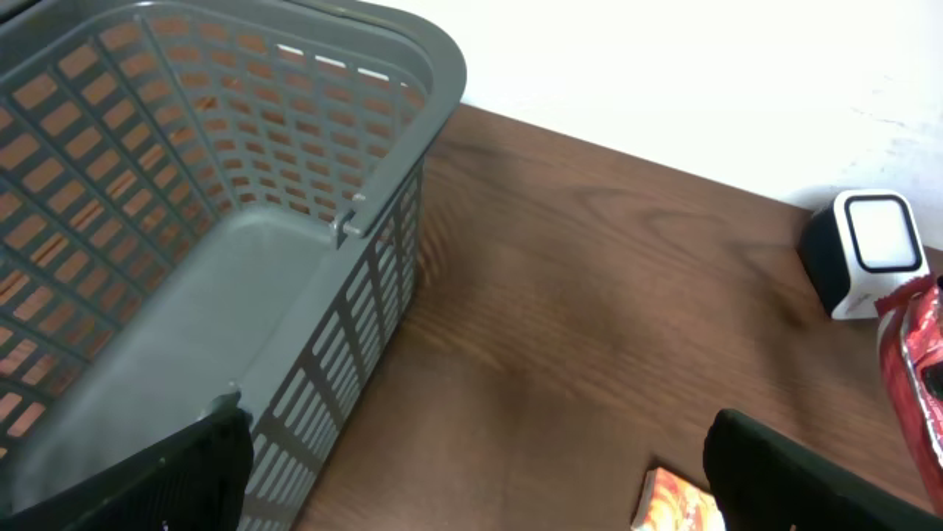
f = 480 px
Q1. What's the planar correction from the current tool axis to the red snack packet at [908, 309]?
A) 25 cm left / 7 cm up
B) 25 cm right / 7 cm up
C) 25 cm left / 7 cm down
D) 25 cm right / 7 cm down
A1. D

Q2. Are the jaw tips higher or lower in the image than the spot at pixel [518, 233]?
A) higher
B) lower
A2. B

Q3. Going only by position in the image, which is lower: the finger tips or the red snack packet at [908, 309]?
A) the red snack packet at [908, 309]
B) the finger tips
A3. B

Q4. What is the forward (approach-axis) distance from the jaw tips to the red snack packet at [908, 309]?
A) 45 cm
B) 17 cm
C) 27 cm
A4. B

